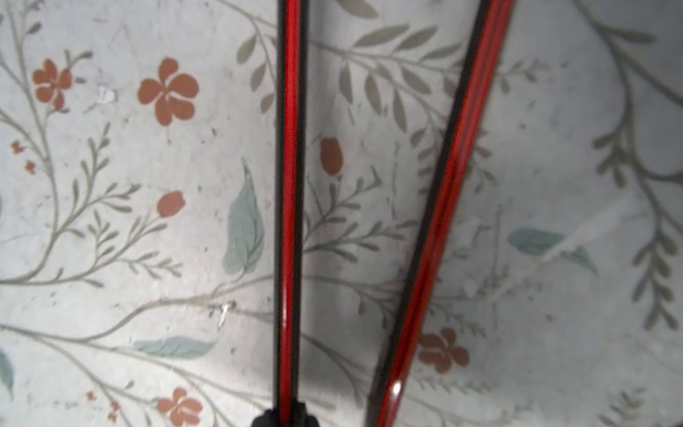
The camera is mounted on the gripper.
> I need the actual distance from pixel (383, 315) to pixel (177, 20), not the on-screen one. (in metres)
Approx. 0.095 metres.
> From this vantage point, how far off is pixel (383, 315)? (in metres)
Approx. 0.103 metres.
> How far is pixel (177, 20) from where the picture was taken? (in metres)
Approx. 0.090 metres.
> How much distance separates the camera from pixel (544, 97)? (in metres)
Approx. 0.095 metres.
